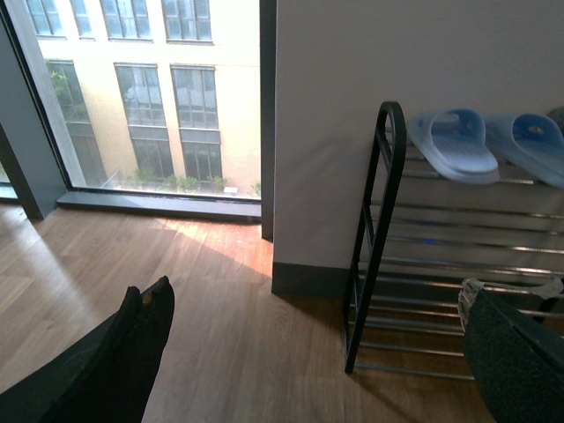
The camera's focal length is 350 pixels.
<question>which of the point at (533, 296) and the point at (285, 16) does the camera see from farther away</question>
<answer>point at (533, 296)</answer>
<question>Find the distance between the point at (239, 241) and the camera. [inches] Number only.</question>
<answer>41.5</answer>
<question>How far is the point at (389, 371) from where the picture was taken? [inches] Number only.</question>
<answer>28.3</answer>
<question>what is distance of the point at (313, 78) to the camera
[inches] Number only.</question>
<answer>21.9</answer>
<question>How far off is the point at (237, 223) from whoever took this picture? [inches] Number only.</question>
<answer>44.8</answer>
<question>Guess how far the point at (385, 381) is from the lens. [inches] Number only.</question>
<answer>27.9</answer>
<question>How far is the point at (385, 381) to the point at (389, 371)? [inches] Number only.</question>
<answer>0.8</answer>
